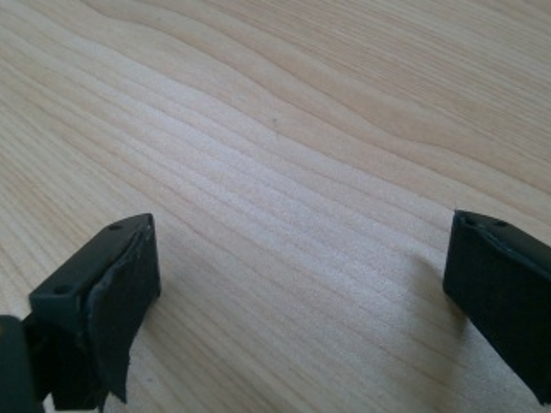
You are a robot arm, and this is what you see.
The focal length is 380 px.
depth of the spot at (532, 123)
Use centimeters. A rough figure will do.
13 centimeters.
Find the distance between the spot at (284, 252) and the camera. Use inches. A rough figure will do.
4 inches.
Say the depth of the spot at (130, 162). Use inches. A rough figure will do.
5 inches.
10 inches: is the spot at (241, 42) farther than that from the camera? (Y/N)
N.
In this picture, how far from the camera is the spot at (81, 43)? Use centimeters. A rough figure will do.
15 centimeters.
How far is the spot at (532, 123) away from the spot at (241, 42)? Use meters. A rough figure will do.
0.11 meters.
